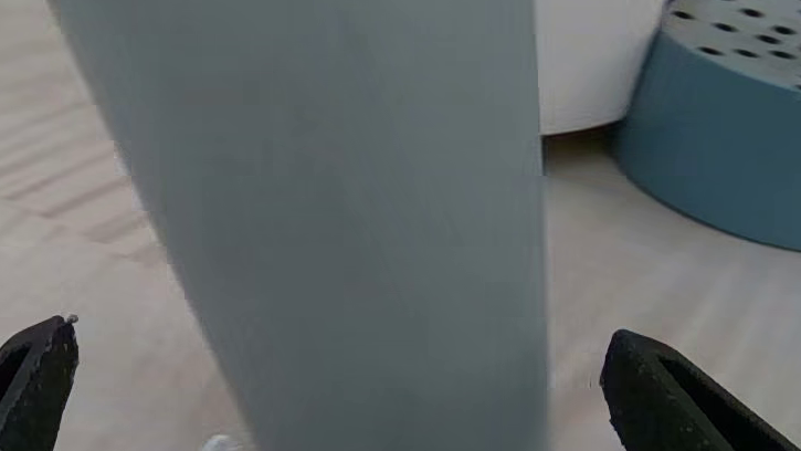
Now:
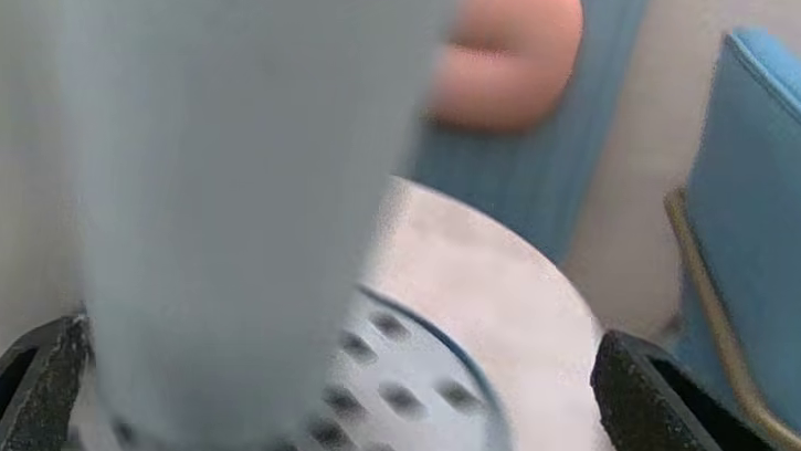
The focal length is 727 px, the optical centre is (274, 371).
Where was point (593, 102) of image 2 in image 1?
out of view
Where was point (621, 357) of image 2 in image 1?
on the gripper
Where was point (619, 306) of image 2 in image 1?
out of view
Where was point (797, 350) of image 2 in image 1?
out of view
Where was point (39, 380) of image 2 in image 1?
on the gripper
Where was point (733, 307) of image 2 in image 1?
out of view
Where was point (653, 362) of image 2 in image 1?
on the gripper
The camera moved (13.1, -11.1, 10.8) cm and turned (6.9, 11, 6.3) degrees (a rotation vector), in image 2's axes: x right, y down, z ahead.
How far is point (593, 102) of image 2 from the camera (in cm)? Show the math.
Match in image 1: out of view, so can't triangulate
Depth by eye ≈ 92.3 cm
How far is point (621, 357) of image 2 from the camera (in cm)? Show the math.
Match in image 1: it moves with the camera, so can't triangulate
Depth by eye ≈ 12.3 cm
